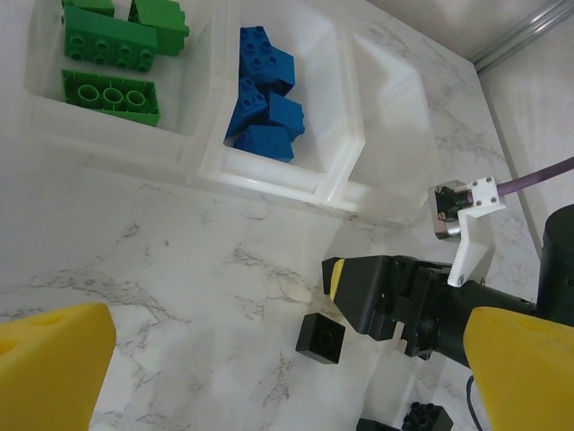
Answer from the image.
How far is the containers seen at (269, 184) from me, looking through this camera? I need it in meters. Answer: I'd say 0.294 m.
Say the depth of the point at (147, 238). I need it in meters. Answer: 0.259 m.
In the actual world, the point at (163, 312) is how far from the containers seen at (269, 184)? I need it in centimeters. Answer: It's about 12.8 cm.
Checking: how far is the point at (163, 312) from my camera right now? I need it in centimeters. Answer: It's about 24.8 cm away.
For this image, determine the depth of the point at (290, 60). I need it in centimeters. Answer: Close to 36.0 cm.
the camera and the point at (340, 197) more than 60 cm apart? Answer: no
